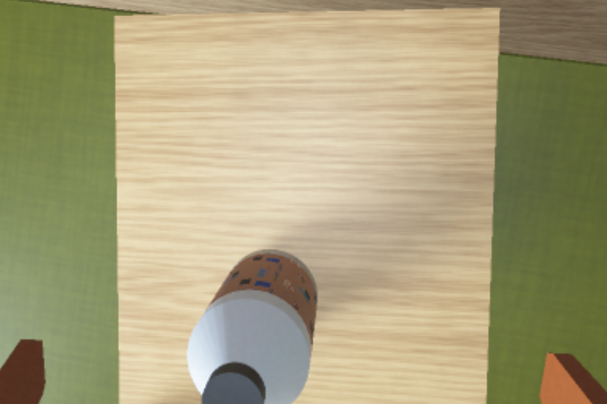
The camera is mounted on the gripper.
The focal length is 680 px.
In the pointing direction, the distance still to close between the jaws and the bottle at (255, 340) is 8.3 inches.
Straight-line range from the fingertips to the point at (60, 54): 17.3 inches.
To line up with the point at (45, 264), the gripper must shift left.
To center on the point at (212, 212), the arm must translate left.
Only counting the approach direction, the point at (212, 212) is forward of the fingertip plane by 14.6 inches.
